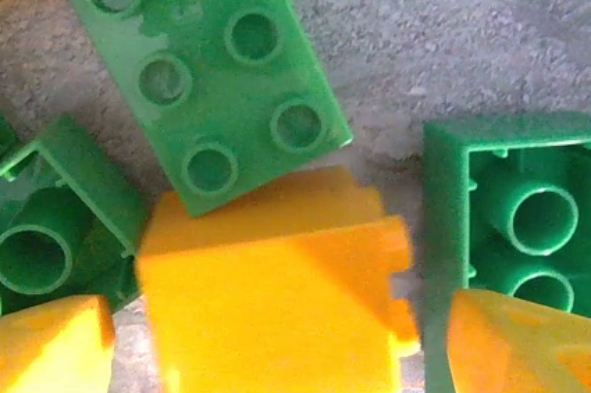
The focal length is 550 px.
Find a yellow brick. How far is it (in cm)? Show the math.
Location: (276, 297)
Endpoints: (147, 318), (392, 279)
Span in pixels = sqrt((392 - 147)^2 + (318 - 279)^2) = 248 px
Actual span: about 3.9 cm
Distance = focal length * actual span / span in pixels = 550 * 3.9 / 248 = 8.6 cm
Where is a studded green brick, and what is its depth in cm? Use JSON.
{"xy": [207, 46], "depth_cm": 8.8}
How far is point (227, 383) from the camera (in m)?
0.09
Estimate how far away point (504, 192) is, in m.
0.10
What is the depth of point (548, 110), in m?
0.12
